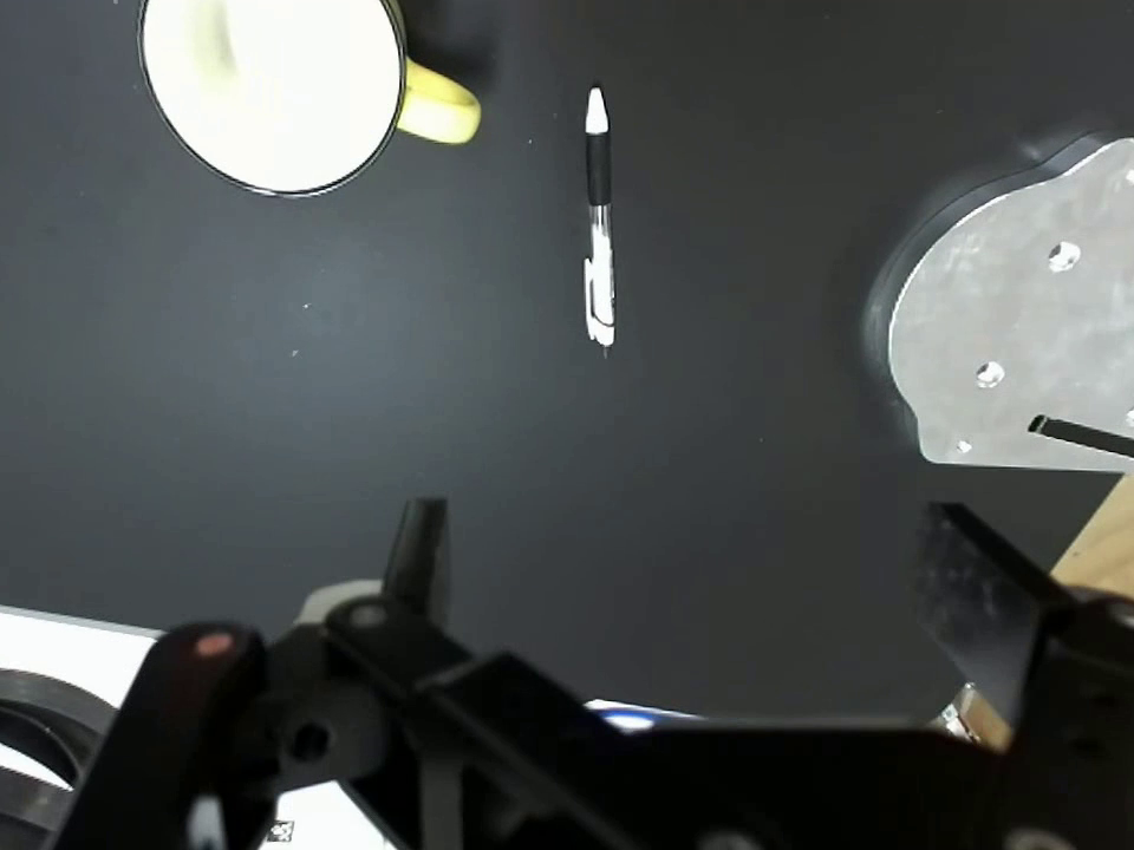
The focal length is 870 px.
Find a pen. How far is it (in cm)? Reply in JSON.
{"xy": [599, 223], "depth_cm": 43.4}
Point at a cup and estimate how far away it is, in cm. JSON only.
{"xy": [281, 96], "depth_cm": 32.0}
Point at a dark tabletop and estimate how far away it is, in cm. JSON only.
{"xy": [177, 354], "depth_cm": 46.4}
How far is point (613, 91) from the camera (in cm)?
40.9
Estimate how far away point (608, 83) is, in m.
0.41
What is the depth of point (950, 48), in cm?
40.8
